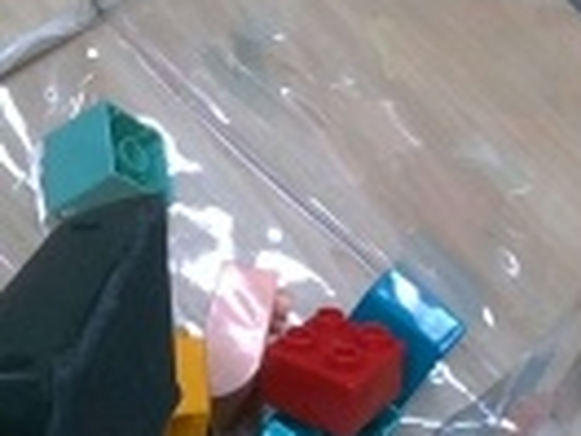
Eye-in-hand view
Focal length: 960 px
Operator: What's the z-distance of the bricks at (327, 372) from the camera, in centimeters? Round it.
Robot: 28 centimeters
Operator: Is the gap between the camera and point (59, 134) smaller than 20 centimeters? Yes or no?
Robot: no
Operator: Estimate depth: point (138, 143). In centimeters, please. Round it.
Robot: 34 centimeters
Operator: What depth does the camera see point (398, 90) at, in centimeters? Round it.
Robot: 40 centimeters
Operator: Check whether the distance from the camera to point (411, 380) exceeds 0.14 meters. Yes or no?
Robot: yes
